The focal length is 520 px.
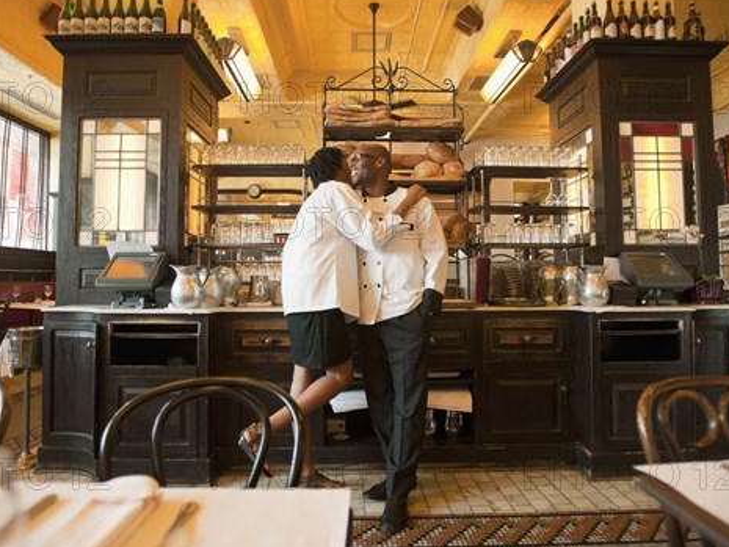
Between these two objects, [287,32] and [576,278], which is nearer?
[576,278]

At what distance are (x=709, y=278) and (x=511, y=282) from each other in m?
1.37

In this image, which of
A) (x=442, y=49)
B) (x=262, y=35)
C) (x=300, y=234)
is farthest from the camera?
(x=442, y=49)

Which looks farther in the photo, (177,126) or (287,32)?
(287,32)

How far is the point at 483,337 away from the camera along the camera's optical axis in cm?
335

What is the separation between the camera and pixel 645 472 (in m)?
1.11

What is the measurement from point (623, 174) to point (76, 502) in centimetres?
393

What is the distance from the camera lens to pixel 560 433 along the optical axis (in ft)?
11.1

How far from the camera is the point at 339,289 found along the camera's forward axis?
269 centimetres

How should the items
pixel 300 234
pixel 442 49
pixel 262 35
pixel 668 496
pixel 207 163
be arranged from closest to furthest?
pixel 668 496
pixel 300 234
pixel 207 163
pixel 262 35
pixel 442 49

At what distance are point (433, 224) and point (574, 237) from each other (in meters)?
1.67

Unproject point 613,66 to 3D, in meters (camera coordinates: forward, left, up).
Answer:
(3.78, -1.82, 1.52)

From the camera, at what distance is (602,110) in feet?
12.4

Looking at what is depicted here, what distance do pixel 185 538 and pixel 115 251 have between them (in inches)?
125

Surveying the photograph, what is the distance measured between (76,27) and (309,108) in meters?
5.08

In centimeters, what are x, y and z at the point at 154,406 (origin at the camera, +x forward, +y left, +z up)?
(326, 131, -83)

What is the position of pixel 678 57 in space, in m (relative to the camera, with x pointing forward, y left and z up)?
(3.80, -2.31, 1.59)

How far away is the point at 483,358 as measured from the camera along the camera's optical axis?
3.35 meters

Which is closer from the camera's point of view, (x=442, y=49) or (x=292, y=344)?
(x=292, y=344)

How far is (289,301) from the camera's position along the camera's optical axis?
2734 mm

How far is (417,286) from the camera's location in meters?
2.74

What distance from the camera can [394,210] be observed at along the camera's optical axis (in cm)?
274

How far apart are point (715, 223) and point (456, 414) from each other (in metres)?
2.35
